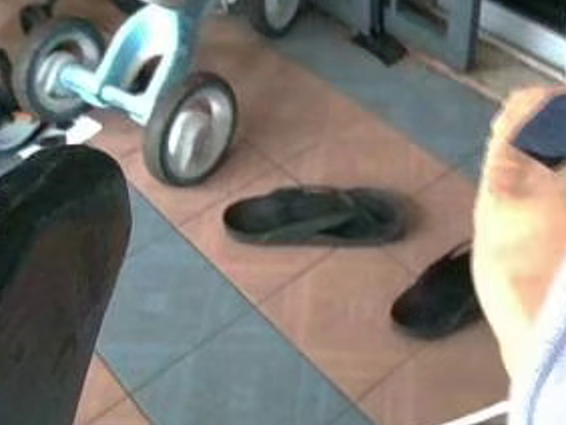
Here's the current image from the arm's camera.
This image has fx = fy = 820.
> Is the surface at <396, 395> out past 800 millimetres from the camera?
Yep
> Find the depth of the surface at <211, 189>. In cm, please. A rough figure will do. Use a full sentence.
The surface at <211, 189> lies at roughly 122 centimetres from the camera.
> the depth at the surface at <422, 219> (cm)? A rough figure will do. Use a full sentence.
From the lens, the surface at <422, 219> is about 115 centimetres away.
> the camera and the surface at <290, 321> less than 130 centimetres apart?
Yep
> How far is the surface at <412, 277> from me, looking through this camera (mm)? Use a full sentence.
The camera sees the surface at <412, 277> at a depth of 1090 millimetres.
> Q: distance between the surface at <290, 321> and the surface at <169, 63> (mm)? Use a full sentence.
Going straight from the surface at <290, 321> to the surface at <169, 63> covers 440 millimetres.
